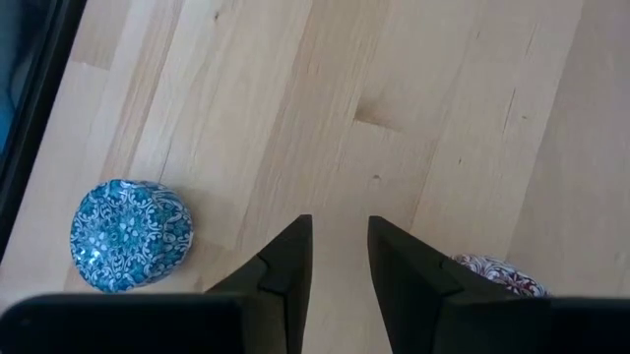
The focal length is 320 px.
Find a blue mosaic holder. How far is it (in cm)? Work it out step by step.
Position in the image: (132, 236)
Endpoints: (70, 236), (192, 236)
Apparent size = 192 - 70 = 122 px
Real size ~ 6.5 cm
Depth = focal length * real size / apparent size = 320 * 6.5 / 122 = 17.0 cm
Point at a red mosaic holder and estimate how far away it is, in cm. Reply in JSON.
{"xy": [497, 270], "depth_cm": 12.1}
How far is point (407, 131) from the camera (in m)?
0.167
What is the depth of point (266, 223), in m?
0.180
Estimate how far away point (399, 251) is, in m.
0.077
